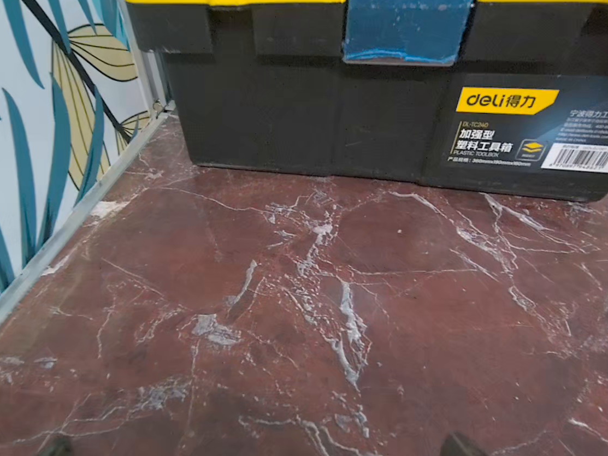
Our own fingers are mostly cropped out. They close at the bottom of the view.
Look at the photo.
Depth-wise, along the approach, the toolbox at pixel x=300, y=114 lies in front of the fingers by 22.0 cm.
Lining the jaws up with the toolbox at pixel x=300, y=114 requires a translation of 3.4 cm to the right and 4.4 cm up.
